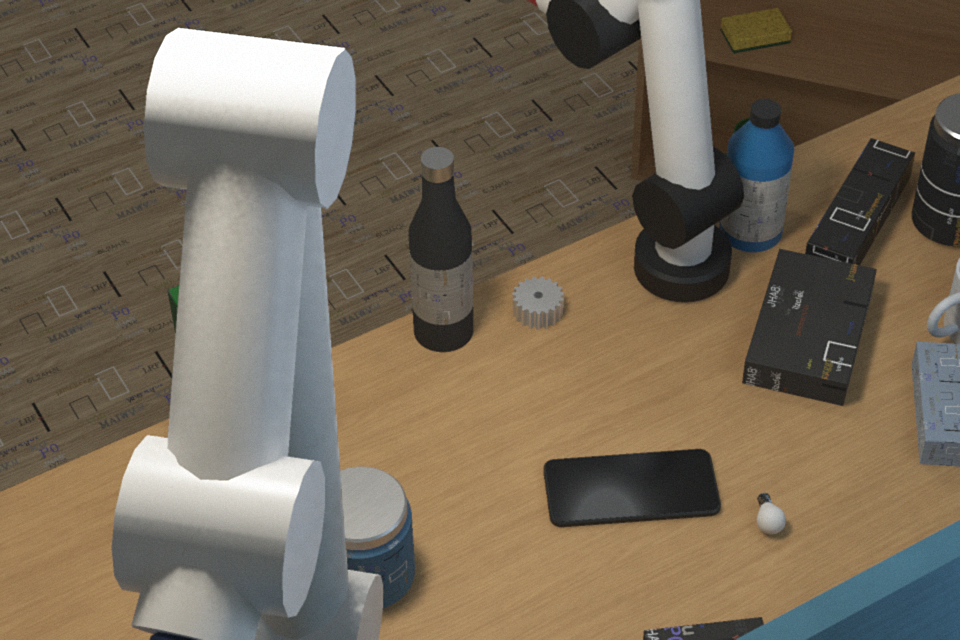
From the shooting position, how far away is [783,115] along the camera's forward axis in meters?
3.414

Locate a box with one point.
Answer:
(809, 327)

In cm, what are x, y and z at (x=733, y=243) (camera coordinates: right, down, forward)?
(26.2, -7.9, 200.7)

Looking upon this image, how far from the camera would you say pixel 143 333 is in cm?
317.8

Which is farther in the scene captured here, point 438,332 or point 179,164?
point 438,332

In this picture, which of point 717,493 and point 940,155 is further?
point 940,155

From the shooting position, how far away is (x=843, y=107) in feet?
11.018

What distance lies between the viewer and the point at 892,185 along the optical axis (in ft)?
6.617

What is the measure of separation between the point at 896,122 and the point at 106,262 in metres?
1.590

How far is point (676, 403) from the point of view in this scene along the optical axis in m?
1.867

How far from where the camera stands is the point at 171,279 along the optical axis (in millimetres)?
3261

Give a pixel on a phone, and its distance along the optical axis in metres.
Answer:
[631,487], 1.788 metres

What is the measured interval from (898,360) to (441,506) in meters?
0.479

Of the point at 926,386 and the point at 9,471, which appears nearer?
the point at 926,386

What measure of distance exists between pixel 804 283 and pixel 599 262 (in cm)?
21.3

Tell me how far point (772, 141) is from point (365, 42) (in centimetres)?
187.4

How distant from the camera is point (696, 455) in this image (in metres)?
1.813

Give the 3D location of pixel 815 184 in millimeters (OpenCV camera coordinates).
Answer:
(359, -145, 2075)

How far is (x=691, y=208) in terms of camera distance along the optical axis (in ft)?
6.137
